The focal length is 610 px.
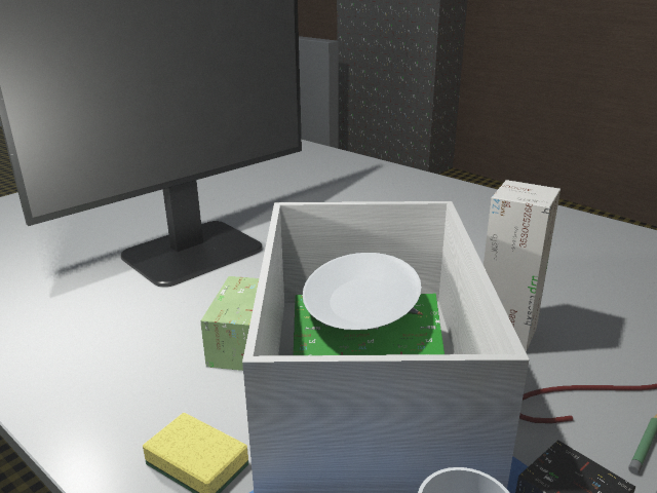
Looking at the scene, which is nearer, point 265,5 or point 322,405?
point 322,405

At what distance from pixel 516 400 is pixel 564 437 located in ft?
0.575

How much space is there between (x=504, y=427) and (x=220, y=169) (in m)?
0.704

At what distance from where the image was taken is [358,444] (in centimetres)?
59.5

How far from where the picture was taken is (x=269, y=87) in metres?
1.113

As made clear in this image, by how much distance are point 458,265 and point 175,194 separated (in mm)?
523

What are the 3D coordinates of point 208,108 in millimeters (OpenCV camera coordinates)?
(-205, -237, 1042)

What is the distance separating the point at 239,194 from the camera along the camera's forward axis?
4.548 ft

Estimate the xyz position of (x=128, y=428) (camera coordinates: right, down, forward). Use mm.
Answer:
(-235, 215, 716)

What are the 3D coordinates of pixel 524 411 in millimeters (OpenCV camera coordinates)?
(238, 200, 737)

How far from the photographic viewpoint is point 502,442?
1.950 feet

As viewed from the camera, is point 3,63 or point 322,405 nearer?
point 322,405

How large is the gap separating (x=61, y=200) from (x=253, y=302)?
0.349m

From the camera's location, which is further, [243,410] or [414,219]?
[414,219]

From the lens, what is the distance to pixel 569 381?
30.98 inches

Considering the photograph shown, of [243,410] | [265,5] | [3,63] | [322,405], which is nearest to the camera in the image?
[322,405]

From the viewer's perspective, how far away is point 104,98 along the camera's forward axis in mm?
914

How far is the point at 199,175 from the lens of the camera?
1073 millimetres

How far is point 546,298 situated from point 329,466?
52.2 cm

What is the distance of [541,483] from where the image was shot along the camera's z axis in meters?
0.602

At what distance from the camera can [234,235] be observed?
3.828 ft

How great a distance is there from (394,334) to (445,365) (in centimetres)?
24.5

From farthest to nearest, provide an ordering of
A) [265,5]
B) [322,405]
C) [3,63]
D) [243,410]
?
1. [265,5]
2. [3,63]
3. [243,410]
4. [322,405]
